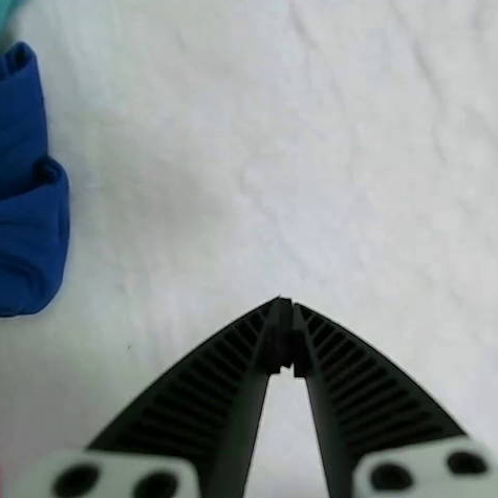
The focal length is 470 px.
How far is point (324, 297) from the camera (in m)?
0.17
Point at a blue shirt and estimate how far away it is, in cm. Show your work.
Pixel: (17, 194)
Opposite edges: (25, 43), (25, 314)
Size in the image = 314 - 43 = 271 px
Actual size ~ 8.3 cm
Depth = focal length * actual size / size in the image = 470 * 8.3 / 271 = 14.4 cm
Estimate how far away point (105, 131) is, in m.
0.16
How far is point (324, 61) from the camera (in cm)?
15.1
